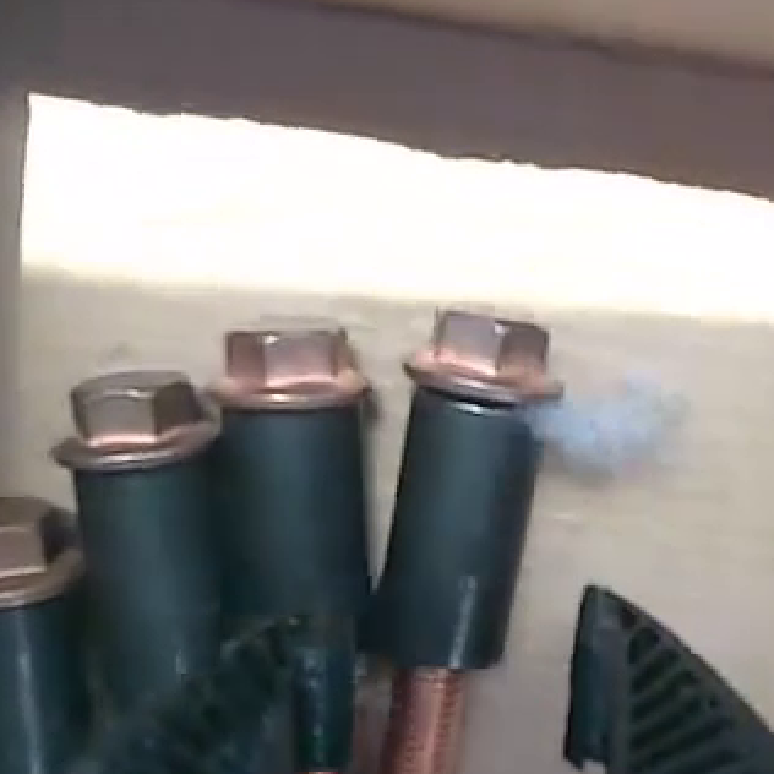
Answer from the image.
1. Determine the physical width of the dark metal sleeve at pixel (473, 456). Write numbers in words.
seventeen millimetres
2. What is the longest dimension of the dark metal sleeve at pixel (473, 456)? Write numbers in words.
thirty-five millimetres
